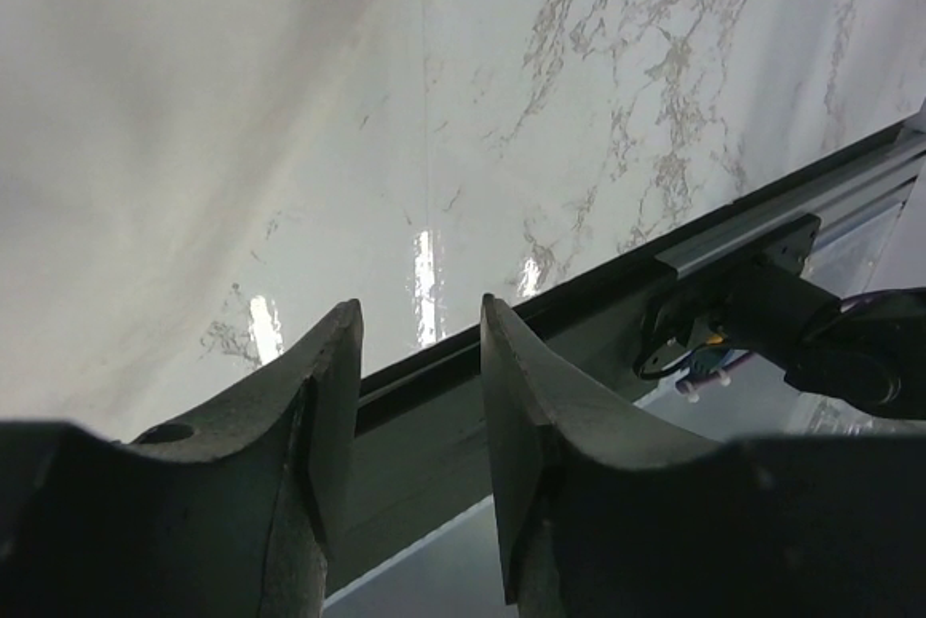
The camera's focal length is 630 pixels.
how far r the fingers from the white cloth seen at (x=133, y=26) approximately 111 millimetres
